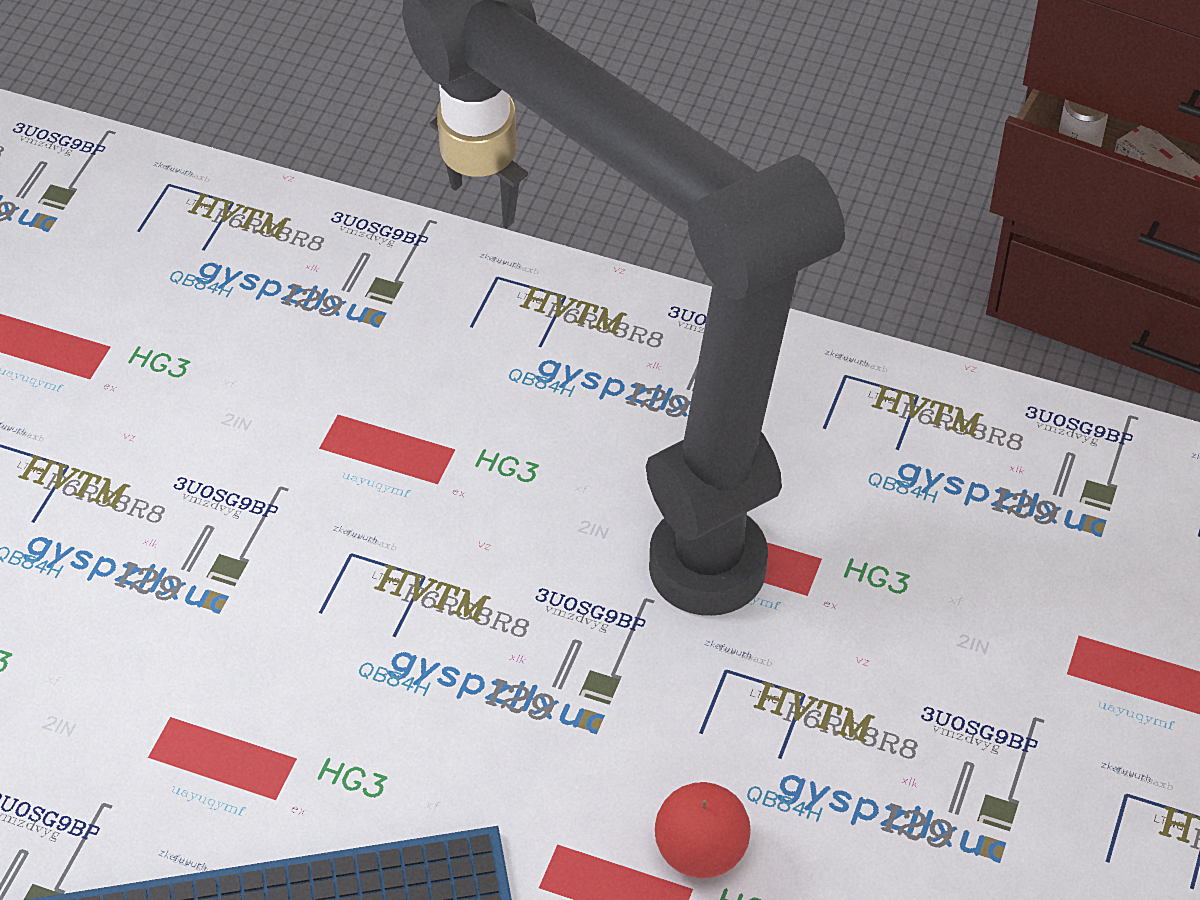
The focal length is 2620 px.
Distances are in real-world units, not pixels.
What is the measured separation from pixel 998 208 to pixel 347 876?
1373mm

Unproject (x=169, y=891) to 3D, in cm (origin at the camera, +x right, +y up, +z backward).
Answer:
(-35.3, -36.2, -214.9)

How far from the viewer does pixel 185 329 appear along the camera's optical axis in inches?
100.17

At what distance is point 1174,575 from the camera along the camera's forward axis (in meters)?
2.37

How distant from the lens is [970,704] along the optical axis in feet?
7.50

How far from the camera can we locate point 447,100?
7.567ft

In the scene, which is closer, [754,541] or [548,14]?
[754,541]

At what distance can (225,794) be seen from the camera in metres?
2.23

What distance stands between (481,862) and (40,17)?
211.2cm

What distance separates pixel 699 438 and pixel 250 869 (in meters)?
0.52

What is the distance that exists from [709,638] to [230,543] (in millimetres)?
446

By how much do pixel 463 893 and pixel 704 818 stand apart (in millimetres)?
208

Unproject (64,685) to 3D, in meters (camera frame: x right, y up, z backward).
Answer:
(-0.469, -0.206, -2.292)

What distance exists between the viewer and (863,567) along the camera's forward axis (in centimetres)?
237.4

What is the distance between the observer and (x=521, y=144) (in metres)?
3.73

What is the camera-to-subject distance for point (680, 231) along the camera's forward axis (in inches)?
142.84

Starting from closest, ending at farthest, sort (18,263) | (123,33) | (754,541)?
1. (754,541)
2. (18,263)
3. (123,33)

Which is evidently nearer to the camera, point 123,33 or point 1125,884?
point 1125,884

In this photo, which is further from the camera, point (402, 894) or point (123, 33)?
point (123, 33)

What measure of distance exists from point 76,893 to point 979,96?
210.5 cm

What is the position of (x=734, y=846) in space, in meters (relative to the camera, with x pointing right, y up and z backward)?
(0.110, -0.323, -2.136)

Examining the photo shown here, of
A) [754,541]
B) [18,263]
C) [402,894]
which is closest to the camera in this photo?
[402,894]

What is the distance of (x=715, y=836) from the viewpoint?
2127 millimetres
